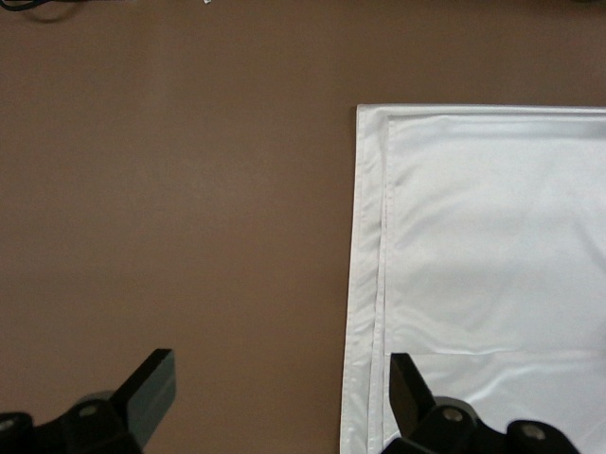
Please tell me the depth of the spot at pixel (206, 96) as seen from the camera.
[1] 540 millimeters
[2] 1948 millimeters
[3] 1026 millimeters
[1]
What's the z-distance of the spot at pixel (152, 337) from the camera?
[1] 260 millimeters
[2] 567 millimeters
[2]
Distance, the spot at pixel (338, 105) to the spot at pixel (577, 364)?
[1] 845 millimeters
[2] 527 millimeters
[2]
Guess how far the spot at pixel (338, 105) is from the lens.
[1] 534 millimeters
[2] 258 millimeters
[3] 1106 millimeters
[1]
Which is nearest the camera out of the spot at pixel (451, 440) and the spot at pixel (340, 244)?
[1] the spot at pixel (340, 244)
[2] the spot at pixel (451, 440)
[2]
